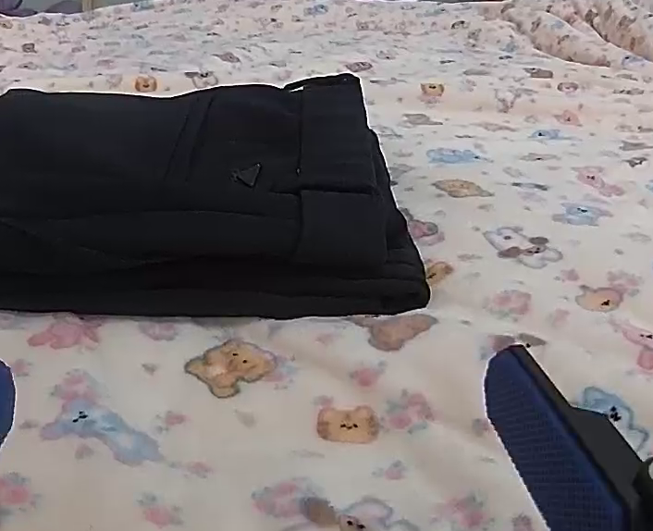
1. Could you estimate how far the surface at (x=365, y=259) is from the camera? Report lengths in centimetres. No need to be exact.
26 centimetres
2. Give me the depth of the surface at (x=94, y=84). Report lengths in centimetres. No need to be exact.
55 centimetres
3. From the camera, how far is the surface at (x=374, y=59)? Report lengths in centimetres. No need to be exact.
76 centimetres
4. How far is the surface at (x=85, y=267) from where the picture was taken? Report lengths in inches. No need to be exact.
9 inches
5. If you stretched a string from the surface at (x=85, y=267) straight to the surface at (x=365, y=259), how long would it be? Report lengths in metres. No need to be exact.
0.12 metres
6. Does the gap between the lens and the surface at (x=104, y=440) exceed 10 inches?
no
